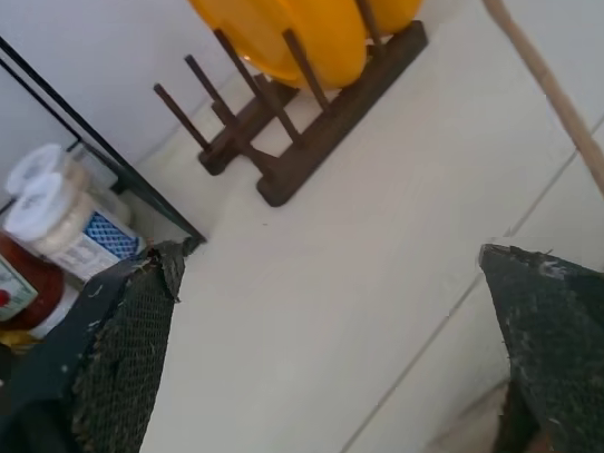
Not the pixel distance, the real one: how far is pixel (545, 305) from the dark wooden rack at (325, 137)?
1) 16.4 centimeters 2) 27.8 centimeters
2)
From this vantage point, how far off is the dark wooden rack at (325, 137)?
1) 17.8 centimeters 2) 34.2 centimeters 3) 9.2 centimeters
2)
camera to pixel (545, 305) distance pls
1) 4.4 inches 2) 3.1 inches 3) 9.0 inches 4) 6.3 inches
2)
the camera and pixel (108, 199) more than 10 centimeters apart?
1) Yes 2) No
1)
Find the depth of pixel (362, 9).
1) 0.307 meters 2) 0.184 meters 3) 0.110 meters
1)
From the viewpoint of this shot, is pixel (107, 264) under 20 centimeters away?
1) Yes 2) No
2)
